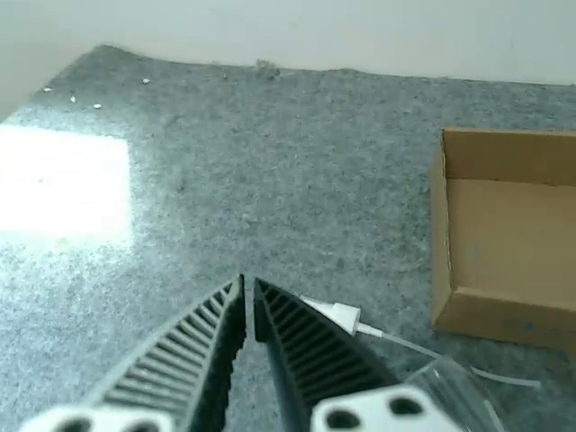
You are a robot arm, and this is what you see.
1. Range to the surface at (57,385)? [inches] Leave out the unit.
11
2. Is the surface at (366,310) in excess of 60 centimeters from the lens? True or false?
false
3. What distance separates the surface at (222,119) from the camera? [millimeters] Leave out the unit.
442
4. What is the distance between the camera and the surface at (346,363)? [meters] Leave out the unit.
0.09
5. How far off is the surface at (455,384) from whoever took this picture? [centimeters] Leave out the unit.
25
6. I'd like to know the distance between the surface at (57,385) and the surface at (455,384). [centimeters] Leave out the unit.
26
